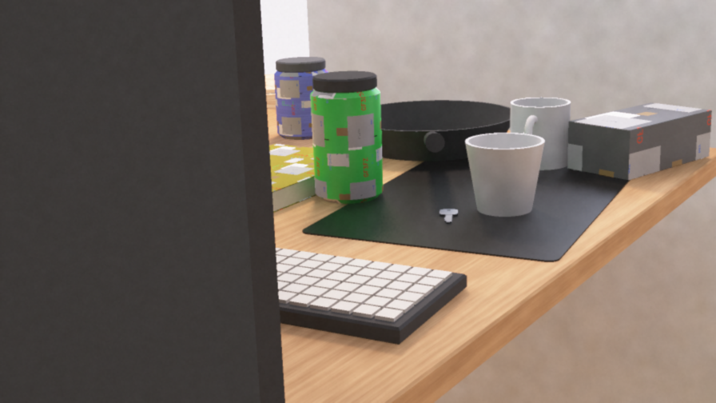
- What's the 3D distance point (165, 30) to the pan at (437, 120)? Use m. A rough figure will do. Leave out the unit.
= 1.0
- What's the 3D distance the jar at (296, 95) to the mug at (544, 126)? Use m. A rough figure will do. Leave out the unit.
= 0.4
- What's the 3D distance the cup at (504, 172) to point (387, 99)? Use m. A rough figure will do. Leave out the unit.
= 0.8
